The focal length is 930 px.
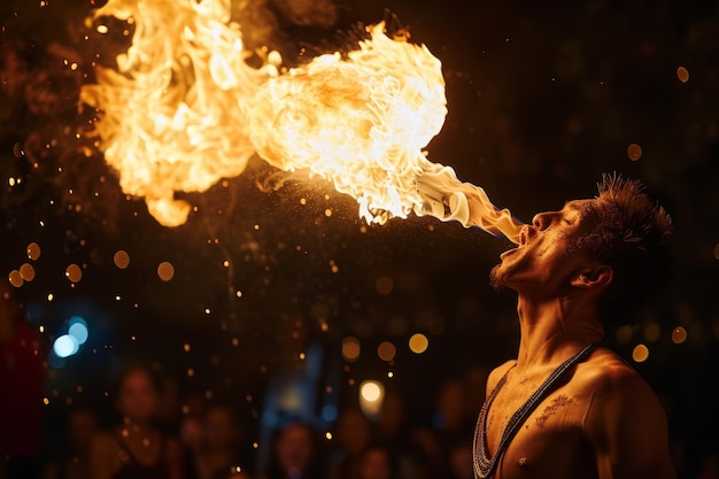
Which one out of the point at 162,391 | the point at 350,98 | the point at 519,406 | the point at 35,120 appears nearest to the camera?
the point at 519,406

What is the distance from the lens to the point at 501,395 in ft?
9.20

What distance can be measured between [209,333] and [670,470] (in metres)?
4.34

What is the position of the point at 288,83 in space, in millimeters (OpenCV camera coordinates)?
(-306, -676, 4008)

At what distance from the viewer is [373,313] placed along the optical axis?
6246 millimetres

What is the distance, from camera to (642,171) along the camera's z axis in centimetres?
554

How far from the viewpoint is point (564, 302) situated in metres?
2.74

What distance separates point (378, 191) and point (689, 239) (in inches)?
107

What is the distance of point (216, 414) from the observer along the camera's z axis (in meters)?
4.80

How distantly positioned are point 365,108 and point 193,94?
4.47ft

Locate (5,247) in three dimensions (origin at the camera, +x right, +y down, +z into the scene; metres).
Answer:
(-2.16, 0.05, 5.64)

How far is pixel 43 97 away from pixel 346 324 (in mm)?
2392

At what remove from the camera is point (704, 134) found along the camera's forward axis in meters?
5.62

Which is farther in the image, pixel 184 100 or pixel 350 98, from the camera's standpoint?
pixel 184 100

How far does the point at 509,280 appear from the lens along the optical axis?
282cm

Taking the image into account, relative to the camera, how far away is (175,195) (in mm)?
6039

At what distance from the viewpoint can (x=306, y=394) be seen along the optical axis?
6.01 m

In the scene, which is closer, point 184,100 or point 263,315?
point 184,100

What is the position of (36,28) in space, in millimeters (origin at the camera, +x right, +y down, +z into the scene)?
(-1848, -1208, 5293)

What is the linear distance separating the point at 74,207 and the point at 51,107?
2.23ft

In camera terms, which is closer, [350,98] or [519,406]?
[519,406]

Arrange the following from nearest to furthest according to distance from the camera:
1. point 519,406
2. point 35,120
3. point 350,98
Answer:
point 519,406
point 350,98
point 35,120

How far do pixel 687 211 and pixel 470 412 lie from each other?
2.00 meters
